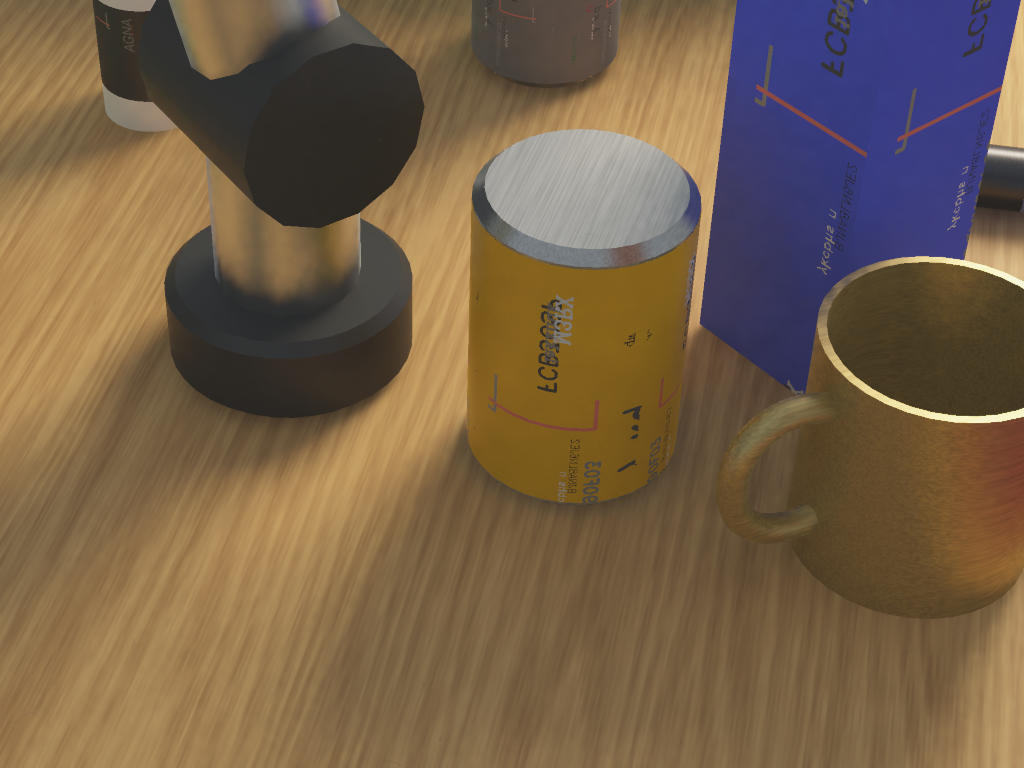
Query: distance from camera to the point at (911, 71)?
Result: roughly 66.8 cm
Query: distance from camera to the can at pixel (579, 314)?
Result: roughly 65.2 cm
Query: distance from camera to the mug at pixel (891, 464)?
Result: roughly 63.9 cm
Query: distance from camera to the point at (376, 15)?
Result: roughly 95.2 cm
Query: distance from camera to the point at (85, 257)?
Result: roughly 80.9 cm
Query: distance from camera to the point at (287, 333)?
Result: roughly 72.3 cm
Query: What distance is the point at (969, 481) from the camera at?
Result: roughly 63.7 cm
